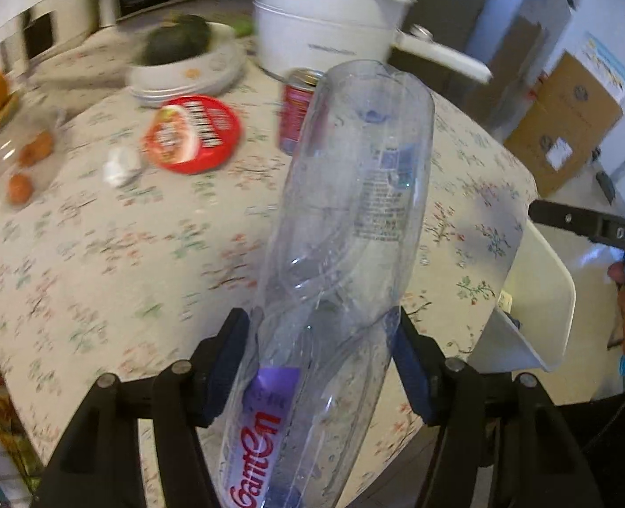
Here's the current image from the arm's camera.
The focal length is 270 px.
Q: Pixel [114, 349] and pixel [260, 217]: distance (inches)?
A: 6.9 inches
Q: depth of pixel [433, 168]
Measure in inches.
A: 12.1 inches
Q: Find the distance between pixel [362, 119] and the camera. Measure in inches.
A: 3.9 inches
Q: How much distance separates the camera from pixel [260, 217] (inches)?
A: 9.5 inches
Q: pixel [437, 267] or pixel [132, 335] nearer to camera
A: pixel [132, 335]
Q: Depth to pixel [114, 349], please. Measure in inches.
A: 6.6 inches
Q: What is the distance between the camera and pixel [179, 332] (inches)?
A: 7.3 inches
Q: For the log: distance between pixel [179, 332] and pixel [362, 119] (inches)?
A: 7.4 inches
